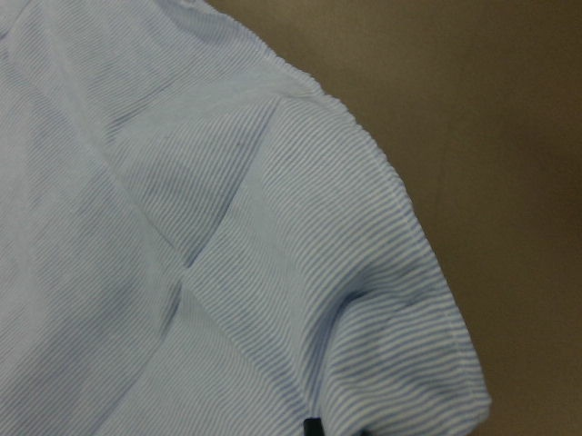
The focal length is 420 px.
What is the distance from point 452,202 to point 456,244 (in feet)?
0.078

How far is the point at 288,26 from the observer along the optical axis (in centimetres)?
26.6

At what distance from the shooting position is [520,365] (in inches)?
8.67

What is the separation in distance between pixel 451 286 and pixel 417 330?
0.283 feet

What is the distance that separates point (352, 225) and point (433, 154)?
4.02 inches

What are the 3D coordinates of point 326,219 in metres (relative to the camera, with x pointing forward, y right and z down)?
(0.168, 0.014, 0.001)

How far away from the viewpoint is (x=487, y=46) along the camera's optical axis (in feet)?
0.783

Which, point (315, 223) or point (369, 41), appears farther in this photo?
point (369, 41)

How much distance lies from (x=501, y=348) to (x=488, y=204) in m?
0.077

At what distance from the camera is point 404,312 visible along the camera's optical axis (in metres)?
0.159

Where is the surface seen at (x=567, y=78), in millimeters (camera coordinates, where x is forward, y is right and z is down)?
(227, 149, -75)

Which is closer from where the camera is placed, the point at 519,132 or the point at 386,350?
the point at 386,350

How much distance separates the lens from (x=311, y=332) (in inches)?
6.51

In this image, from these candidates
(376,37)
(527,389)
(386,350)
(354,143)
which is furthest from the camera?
(376,37)

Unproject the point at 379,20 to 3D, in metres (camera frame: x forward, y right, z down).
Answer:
(0.255, 0.053, -0.119)

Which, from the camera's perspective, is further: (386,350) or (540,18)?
(540,18)

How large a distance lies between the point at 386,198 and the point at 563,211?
0.119 m

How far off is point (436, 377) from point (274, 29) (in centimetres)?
22.1

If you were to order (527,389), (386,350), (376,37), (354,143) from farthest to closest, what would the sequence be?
1. (376,37)
2. (527,389)
3. (354,143)
4. (386,350)

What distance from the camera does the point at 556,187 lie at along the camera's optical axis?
0.223 metres

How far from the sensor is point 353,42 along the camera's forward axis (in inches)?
10.10

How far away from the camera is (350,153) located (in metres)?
0.180

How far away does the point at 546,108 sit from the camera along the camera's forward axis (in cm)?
22.8
